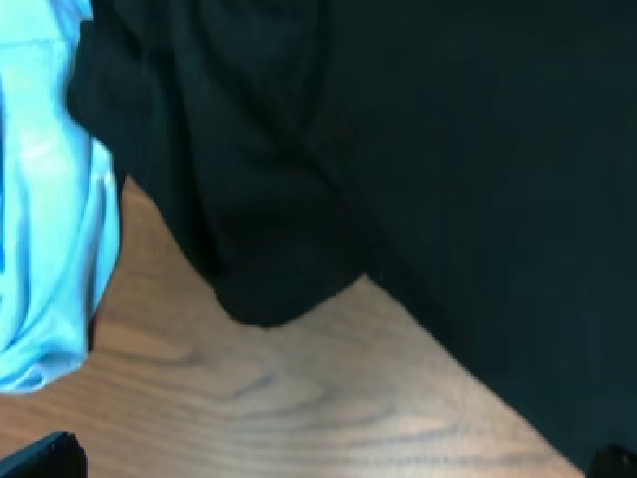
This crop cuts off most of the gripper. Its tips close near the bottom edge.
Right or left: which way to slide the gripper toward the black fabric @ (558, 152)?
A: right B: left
A
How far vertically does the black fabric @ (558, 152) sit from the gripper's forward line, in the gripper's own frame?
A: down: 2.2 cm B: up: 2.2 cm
B
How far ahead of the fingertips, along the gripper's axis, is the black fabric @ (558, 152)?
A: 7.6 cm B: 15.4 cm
B
